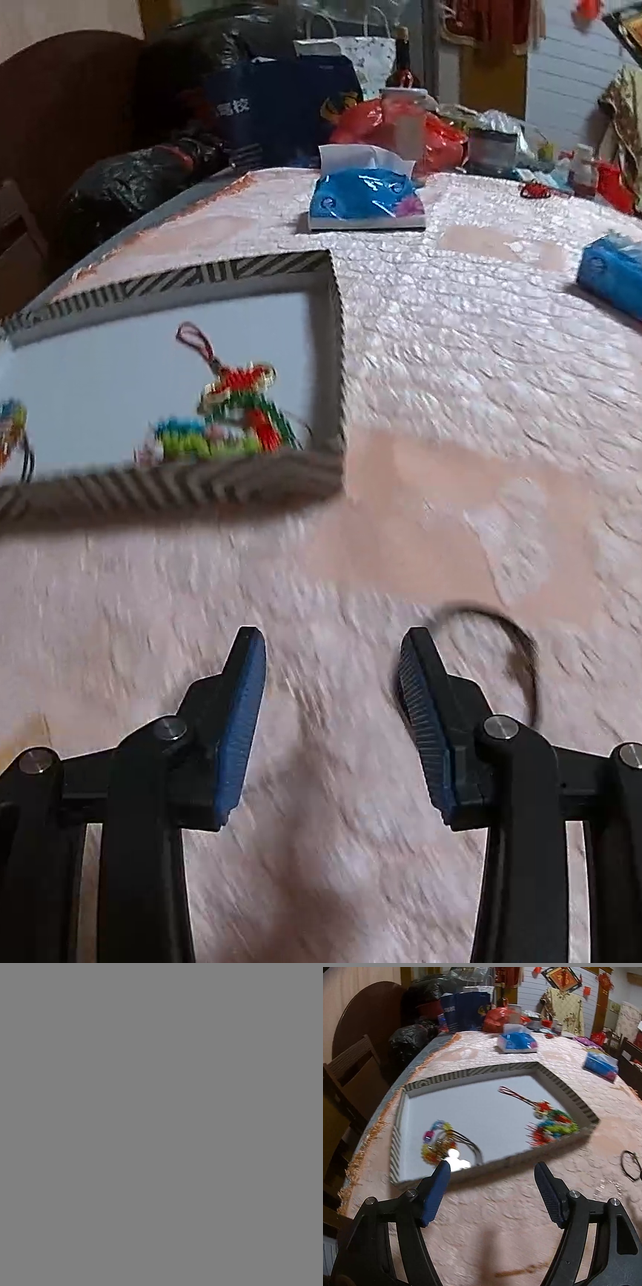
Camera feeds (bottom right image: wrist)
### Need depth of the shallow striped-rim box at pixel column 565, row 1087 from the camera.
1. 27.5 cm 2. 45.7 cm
1

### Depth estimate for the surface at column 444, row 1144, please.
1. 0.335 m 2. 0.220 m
2

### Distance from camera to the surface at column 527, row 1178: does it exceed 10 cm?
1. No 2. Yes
2

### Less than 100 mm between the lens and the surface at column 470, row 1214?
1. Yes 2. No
2

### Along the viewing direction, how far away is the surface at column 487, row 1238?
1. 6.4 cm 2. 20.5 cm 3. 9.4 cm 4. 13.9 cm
4

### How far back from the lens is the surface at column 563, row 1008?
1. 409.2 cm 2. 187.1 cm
2

